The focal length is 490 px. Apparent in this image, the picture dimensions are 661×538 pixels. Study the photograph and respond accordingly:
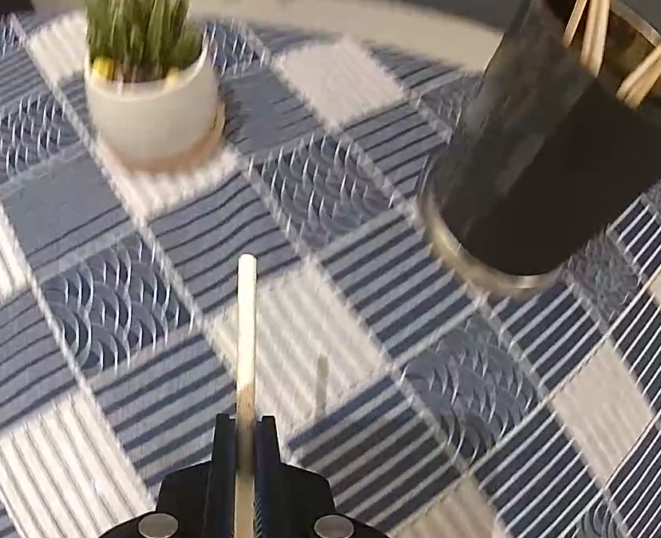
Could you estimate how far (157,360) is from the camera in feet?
0.806

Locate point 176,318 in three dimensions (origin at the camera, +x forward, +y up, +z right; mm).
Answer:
(257, -27, -83)

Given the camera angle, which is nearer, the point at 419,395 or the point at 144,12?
the point at 144,12

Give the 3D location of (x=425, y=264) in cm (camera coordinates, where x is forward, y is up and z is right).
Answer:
(30.2, 0.3, 5.9)

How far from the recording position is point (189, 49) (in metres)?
0.242

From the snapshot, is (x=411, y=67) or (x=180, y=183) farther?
(x=411, y=67)

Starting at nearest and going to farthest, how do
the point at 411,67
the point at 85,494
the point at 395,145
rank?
the point at 85,494 < the point at 395,145 < the point at 411,67

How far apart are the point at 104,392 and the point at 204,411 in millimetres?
55

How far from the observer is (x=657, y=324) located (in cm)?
32.4

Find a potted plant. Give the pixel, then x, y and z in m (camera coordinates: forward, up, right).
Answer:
(151,85), at (0.235, 0.099, -0.091)

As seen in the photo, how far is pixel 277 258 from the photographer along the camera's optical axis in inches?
11.17

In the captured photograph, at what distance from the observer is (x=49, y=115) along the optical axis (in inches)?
11.87

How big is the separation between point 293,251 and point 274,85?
0.135 meters

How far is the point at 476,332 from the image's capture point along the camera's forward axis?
289 mm

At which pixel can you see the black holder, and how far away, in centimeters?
[554,165], 21.1 centimeters

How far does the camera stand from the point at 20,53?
1.065 ft

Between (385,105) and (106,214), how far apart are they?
21.3 centimetres

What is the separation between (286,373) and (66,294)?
0.438ft

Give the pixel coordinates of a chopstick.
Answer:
(244, 340)

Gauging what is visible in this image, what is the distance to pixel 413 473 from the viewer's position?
24.7 cm
